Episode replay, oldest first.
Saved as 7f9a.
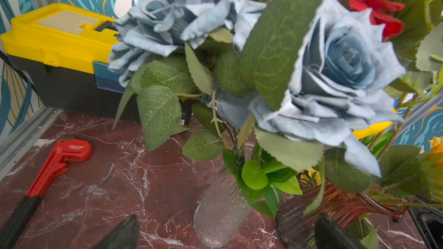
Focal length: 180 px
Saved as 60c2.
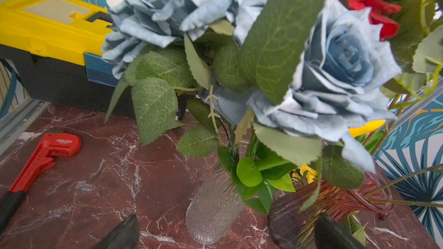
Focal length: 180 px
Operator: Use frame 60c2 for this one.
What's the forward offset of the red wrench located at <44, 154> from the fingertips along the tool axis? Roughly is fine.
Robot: 194 millimeters
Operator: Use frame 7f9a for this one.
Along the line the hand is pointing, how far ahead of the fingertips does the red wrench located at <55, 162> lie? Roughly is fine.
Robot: 195 millimeters
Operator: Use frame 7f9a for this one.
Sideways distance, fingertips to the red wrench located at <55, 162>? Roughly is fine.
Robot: left 313 millimeters
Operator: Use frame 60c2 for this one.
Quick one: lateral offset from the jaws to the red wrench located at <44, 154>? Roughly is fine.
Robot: left 324 millimeters
